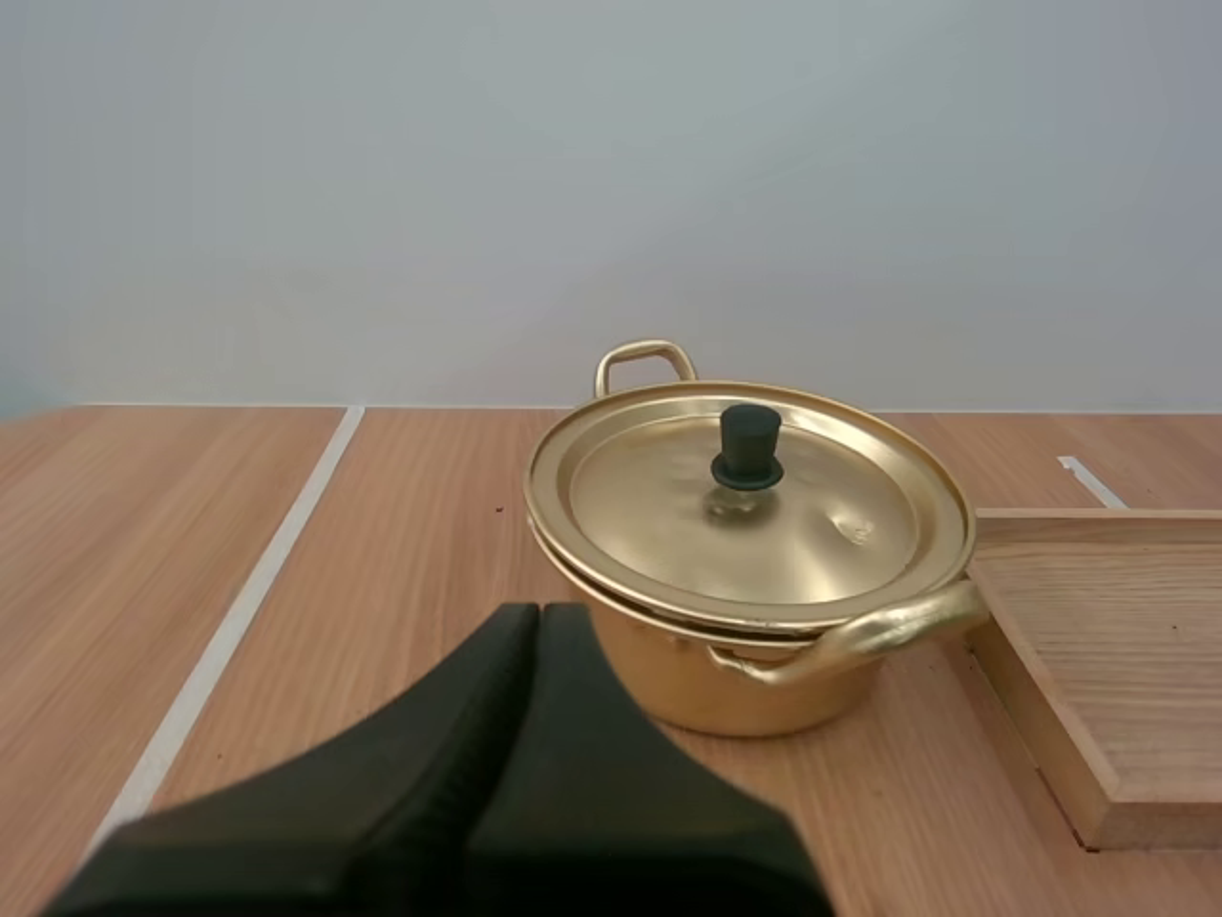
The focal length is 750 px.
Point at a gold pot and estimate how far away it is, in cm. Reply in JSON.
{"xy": [757, 539], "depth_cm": 25.7}
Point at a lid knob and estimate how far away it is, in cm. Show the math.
Position in the image: (749, 467)
Endpoints: (748, 404), (748, 490)
Apparent size = 490 − 404 = 86 px
True size ≈ 3.2 cm
Depth = focal length × true size ÷ apparent size = 750 × 3.2 ÷ 86 = 27.9 cm
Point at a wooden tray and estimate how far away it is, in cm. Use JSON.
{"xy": [1096, 650], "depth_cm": 30.5}
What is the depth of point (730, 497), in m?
0.276
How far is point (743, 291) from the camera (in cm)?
46.0
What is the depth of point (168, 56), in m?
0.385
